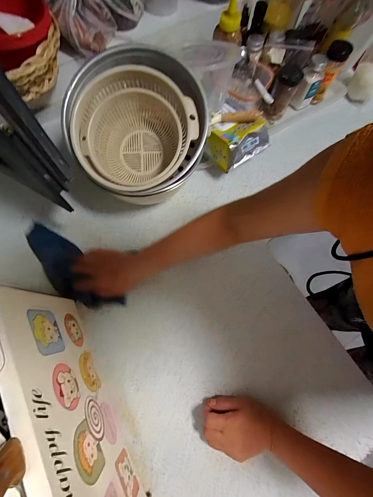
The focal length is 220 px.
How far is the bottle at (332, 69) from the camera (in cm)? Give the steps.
Endpoints: (348, 41), (311, 104)
Physical size ≈ 19.8 cm
Size in pixels = √((348 − 311)² + (104 − 41)²) = 73 px
Depth = focal length × physical size / size in pixels = 220 × 19.8 / 73 = 59.7 cm
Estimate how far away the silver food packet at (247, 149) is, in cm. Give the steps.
Endpoints: (265, 126), (230, 167)
Physical size ≈ 12.3 cm
Size in pixels = √((265 − 230)² + (167 − 126)²) = 54 px
Depth = focal length × physical size / size in pixels = 220 × 12.3 / 54 = 50.1 cm
